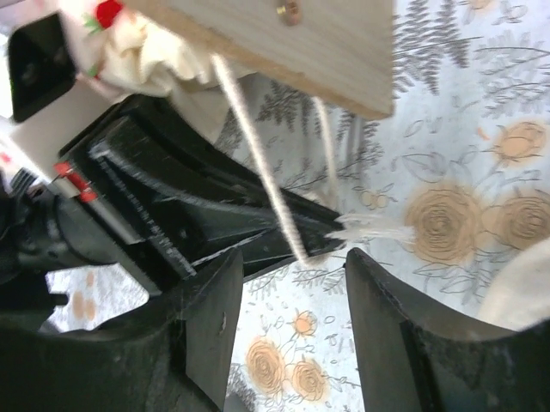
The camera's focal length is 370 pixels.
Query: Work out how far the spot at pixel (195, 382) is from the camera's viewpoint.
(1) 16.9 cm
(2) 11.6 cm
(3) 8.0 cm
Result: (3)
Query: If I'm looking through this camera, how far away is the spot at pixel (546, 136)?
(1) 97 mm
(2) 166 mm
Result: (2)
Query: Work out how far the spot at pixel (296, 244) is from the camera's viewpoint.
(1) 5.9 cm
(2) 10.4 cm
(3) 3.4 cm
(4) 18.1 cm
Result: (4)
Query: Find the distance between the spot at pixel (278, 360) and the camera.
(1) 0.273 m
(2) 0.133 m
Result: (1)
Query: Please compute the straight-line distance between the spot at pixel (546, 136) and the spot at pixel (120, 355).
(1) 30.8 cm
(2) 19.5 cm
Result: (2)
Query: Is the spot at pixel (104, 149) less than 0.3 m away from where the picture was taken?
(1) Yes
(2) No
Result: (1)
